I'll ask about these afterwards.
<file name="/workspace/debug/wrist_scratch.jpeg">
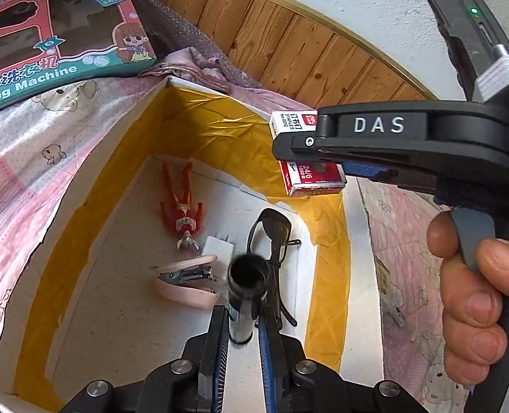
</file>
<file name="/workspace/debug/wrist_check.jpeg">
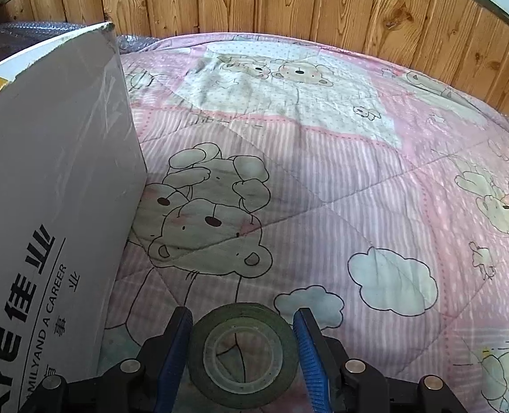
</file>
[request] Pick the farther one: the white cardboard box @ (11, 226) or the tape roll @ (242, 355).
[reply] tape roll
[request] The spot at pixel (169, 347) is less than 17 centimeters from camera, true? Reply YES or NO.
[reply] YES
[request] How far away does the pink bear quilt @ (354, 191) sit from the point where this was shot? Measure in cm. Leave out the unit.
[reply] 20.2
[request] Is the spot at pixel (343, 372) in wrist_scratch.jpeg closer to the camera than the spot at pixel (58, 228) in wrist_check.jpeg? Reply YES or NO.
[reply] NO
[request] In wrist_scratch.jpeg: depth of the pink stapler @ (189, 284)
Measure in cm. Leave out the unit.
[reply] 23.4
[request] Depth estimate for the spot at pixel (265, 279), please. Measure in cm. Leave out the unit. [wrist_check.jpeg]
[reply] 15.2
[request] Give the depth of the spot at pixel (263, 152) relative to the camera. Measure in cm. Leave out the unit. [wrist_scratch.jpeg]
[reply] 32.1
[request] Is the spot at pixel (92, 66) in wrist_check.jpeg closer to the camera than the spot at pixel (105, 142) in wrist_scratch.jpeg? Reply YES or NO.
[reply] YES
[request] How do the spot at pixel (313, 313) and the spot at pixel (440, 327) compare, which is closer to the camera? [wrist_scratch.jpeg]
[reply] spot at pixel (313, 313)
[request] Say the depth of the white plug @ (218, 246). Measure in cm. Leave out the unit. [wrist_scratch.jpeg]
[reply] 27.3
